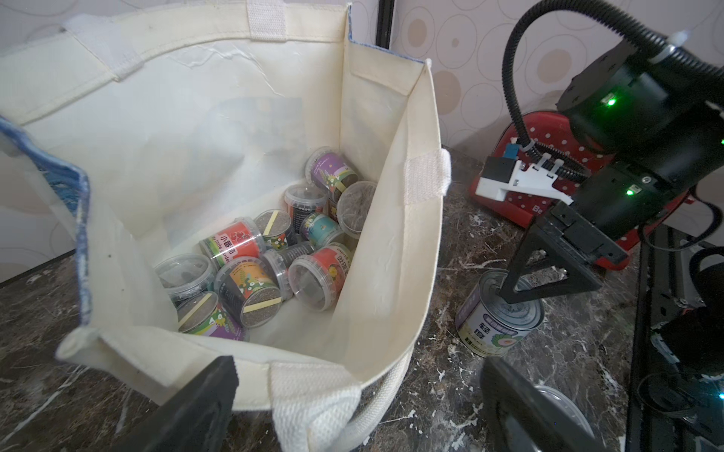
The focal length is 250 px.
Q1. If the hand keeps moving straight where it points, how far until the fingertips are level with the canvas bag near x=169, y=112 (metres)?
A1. 0.198

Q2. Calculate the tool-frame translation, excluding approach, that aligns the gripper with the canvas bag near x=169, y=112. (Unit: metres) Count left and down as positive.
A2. +0.180, -0.070

